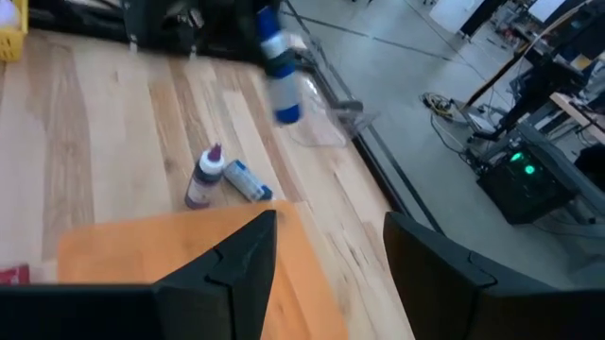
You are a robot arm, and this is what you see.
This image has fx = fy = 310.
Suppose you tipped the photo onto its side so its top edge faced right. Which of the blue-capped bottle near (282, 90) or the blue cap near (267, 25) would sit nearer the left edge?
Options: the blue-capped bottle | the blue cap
the blue-capped bottle
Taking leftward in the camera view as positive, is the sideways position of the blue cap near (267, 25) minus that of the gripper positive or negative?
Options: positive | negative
positive
